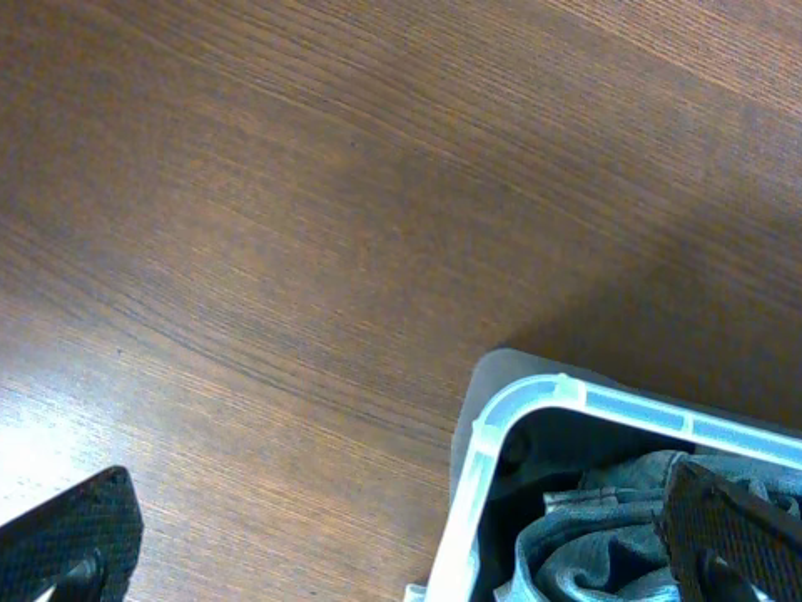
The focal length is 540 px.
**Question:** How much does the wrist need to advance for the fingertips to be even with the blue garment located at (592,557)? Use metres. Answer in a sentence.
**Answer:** Along the tool axis, the blue garment located at (592,557) sits beyond the tool tip by 0.068 m.

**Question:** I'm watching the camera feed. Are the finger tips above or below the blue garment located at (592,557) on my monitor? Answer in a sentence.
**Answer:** The finger tips appear above the blue garment located at (592,557) in the 2D image.

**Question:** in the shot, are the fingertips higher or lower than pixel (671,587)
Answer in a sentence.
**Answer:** In the shot, the fingertips appear higher than pixel (671,587).

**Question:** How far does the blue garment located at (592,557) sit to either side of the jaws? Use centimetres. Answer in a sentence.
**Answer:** The left/right gap between the gripper fingers and the blue garment located at (592,557) measures 7.0 cm right.

